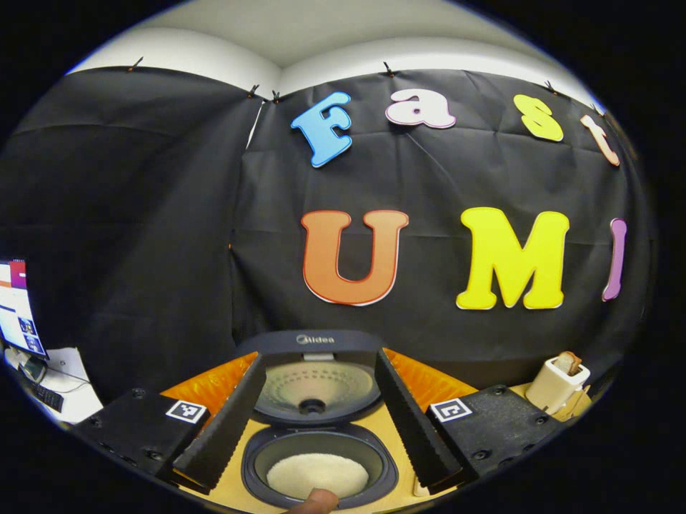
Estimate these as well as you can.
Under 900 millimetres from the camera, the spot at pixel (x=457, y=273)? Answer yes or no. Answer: Yes.
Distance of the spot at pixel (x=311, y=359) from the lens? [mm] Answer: 191
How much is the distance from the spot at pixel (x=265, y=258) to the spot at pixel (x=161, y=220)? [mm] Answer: 391
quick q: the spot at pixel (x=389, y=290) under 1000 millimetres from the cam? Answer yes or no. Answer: Yes.
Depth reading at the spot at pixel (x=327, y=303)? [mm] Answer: 627
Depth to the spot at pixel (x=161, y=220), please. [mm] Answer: 551
